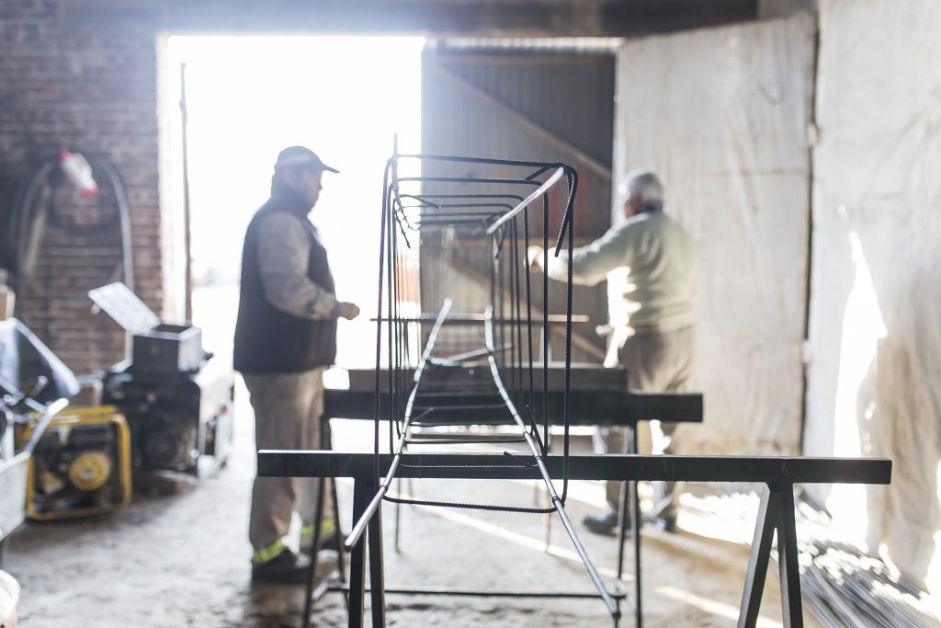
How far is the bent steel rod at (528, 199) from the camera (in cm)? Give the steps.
Edge pixels: (489, 233), (564, 169)
True size ≈ 16.8 cm
Size in pixels = √((564 − 489)² + (233 − 169)²) = 99 px
Focal length ≈ 740 px
Distance = focal length × true size ÷ size in pixels = 740 × 16.8 ÷ 99 = 125.6 cm
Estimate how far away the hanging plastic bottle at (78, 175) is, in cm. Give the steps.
Edge pixels: (63, 149), (94, 194)
True size ≈ 33.4 cm
Size in pixels = √((94 − 63)² + (194 − 149)²) = 55 px
Distance = focal length × true size ÷ size in pixels = 740 × 33.4 ÷ 55 = 449.4 cm
